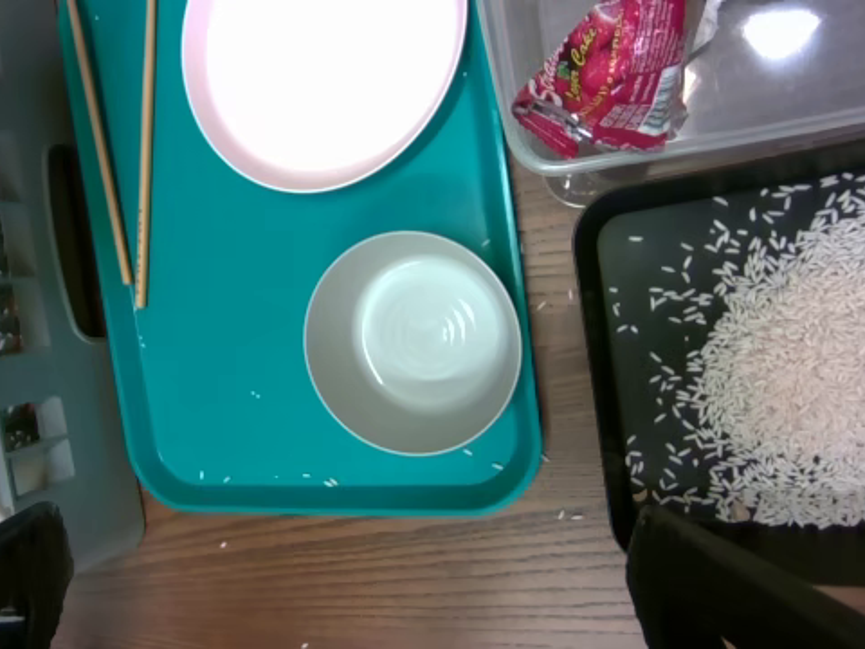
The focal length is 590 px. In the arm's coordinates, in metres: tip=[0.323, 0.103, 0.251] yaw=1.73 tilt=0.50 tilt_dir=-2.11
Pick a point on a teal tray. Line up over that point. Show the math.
Teal tray: pixel (236, 440)
Spot straight below the gripper: (520, 341)
Gap right in the picture: about -0.194 m
Gap up in the picture: about -0.086 m
Picture right, in the arm's axes = (cos(yaw), sin(yaw)) = (cos(1.73), sin(1.73)) = (-0.159, 0.987)
Picture up, in the arm's axes = (-sin(yaw), cos(yaw)) = (-0.987, -0.159)
Move = gap right * picture right + gap up * picture up = -0.194 * (-0.159, 0.987) + (-0.086) * (-0.987, -0.159) = (0.116, -0.178) m
Goal = tip + move = (0.323, 0.103) + (0.116, -0.178) = (0.439, -0.075) m
Length of the move = sqrt(0.116^2 + (-0.178)^2) = 0.212 m
Already lined up (within 0.02 m)? 0.212 >= 0.02, so no
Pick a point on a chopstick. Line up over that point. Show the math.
Chopstick: pixel (85, 69)
Spot straight below the gripper: (520, 341)
Gap right in the picture: about -0.311 m
Gap up in the picture: about 0.179 m
Picture right, in the arm's axes = (cos(yaw), sin(yaw)) = (cos(1.73), sin(1.73)) = (-0.159, 0.987)
Picture up, in the arm's axes = (-sin(yaw), cos(yaw)) = (-0.987, -0.159)
Move = gap right * picture right + gap up * picture up = -0.311 * (-0.159, 0.987) + 0.179 * (-0.987, -0.159) = (-0.127, -0.335) m
Goal = tip + move = (0.323, 0.103) + (-0.127, -0.335) = (0.196, -0.232) m
Length of the move = sqrt((-0.127)^2 + (-0.335)^2) = 0.358 m
Already lined up (within 0.02 m)? 0.358 >= 0.02, so no
